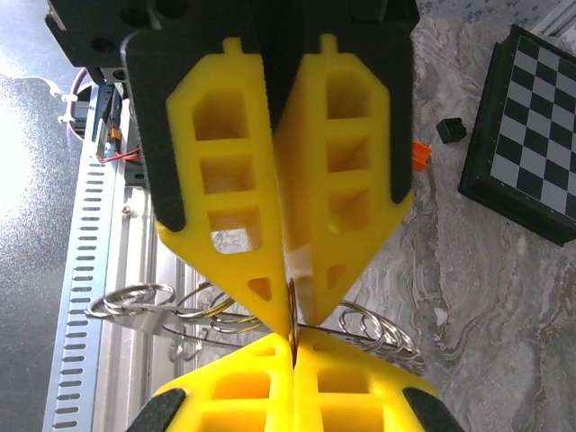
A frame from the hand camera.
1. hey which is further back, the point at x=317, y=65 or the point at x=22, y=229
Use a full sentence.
Between the point at x=317, y=65 and the point at x=22, y=229, the object deeper in the scene is the point at x=22, y=229.
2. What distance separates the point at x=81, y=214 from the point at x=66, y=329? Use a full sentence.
Going straight from the point at x=81, y=214 to the point at x=66, y=329 covers 12.0cm.
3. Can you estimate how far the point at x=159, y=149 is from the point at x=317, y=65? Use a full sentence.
From the point at x=317, y=65 to the point at x=159, y=149 it is 3.6cm.
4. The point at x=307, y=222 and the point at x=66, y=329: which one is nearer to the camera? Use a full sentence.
For the point at x=307, y=222 versus the point at x=66, y=329, closer to the camera is the point at x=307, y=222.
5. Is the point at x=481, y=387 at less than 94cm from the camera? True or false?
true
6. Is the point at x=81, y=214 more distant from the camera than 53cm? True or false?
false
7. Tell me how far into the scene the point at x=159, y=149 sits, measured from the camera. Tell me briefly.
The point at x=159, y=149 lies at roughly 6.7cm from the camera.
